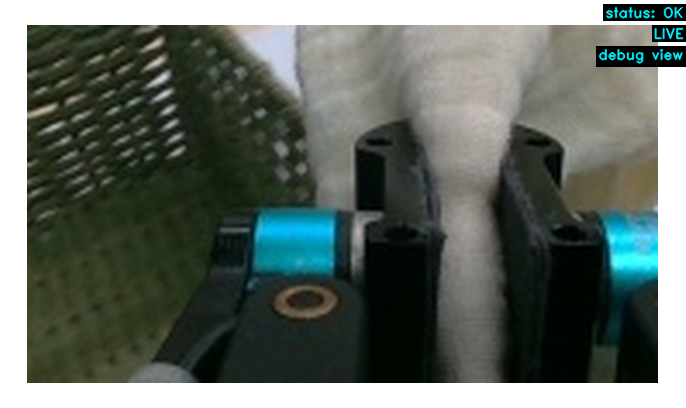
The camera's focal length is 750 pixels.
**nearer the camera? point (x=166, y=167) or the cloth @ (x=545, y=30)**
the cloth @ (x=545, y=30)

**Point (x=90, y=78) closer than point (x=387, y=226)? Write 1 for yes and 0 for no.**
0

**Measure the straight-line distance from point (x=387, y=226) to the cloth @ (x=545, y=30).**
2.6 inches

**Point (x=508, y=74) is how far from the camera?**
4.5 inches

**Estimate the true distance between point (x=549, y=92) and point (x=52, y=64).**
9.6 inches

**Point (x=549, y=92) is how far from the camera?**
5.5 inches

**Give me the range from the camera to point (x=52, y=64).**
12.6 inches

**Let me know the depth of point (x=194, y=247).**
14.0 inches

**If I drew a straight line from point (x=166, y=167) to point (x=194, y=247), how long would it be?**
2.1 inches

